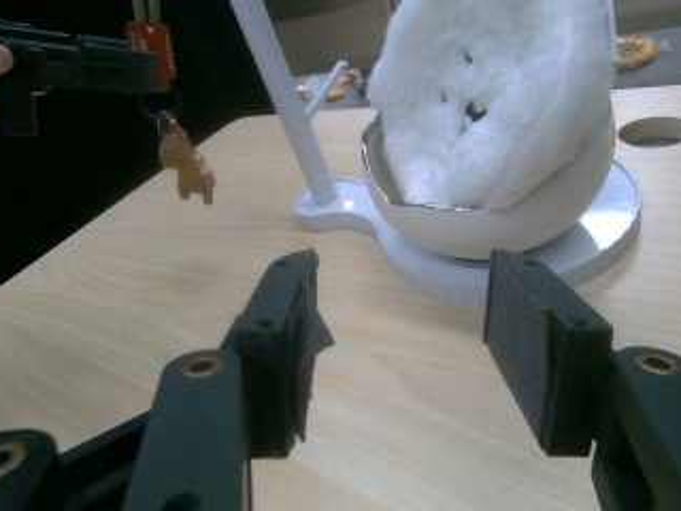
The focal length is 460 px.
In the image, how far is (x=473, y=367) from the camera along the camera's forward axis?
231mm

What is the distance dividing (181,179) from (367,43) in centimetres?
158.3

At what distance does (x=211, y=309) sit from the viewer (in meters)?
0.342

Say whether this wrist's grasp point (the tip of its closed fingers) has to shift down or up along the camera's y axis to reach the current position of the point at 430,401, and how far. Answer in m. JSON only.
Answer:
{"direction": "down", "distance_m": 0.065}

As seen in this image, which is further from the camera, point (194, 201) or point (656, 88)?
point (194, 201)

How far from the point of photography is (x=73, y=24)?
938mm

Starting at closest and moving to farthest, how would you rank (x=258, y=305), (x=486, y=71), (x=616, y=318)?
(x=258, y=305) < (x=486, y=71) < (x=616, y=318)

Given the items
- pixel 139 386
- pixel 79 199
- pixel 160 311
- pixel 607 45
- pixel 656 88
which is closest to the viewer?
pixel 607 45

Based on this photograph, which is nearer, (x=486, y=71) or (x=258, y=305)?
(x=258, y=305)

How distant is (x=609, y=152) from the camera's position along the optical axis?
0.721 feet

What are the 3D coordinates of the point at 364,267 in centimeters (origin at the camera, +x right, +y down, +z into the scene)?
(1.7, 0.8, 32.3)

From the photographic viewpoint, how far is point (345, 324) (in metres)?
0.285

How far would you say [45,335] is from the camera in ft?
1.264

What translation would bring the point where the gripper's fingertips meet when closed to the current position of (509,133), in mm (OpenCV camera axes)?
(55, -56, 72)

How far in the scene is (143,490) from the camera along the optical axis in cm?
4.8

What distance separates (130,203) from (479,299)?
0.456 m

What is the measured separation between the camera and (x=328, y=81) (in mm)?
340

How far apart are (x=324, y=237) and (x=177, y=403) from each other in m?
0.309

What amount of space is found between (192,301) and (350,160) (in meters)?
0.210

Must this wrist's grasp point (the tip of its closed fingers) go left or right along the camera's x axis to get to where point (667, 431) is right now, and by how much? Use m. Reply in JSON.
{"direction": "right", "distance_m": 0.025}

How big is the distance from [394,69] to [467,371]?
168 mm

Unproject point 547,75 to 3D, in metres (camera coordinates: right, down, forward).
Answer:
(0.076, -0.066, 0.166)

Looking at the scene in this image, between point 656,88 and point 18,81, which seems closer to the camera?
point 18,81

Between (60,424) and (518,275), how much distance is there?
312 millimetres

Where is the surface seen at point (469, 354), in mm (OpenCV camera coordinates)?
(67, 52, 238)

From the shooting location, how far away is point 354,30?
170.6 centimetres

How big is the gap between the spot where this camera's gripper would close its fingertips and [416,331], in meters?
0.158
